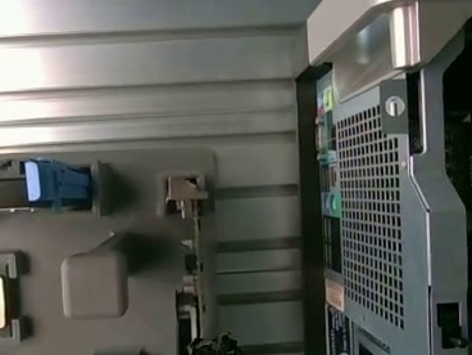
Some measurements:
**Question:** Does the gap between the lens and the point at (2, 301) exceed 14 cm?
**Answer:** Yes.

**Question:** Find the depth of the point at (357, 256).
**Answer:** Roughly 30 cm.

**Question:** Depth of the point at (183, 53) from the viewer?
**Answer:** Roughly 38 cm.

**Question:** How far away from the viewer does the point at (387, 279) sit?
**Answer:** Roughly 26 cm.

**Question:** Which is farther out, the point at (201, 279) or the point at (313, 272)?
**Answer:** The point at (313, 272).

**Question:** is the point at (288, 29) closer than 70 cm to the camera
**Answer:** Yes.

